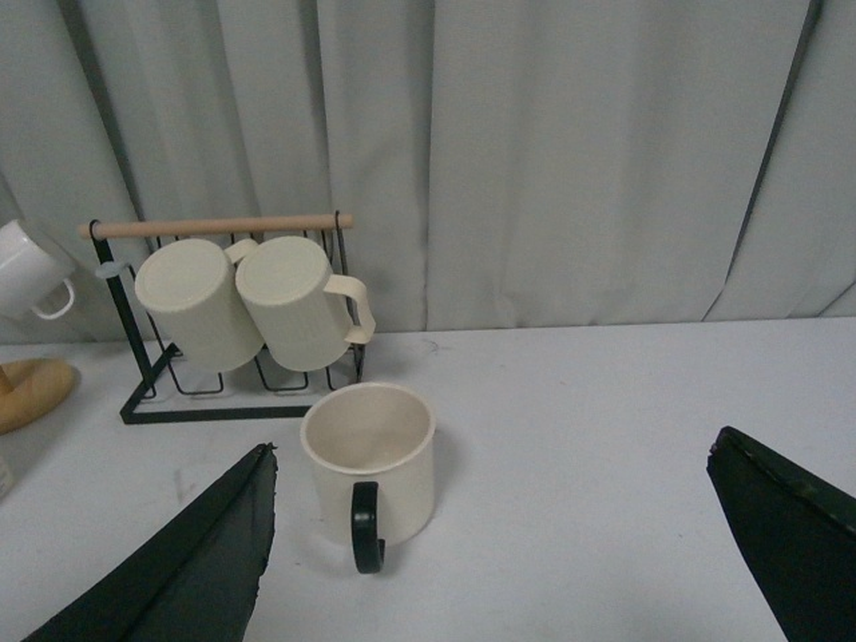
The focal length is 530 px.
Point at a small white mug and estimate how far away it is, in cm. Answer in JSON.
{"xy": [185, 281], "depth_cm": 41.3}
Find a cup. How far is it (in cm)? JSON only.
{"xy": [367, 438], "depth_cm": 43.8}
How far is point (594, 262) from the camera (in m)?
0.58
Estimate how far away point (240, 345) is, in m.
0.46
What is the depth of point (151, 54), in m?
0.43
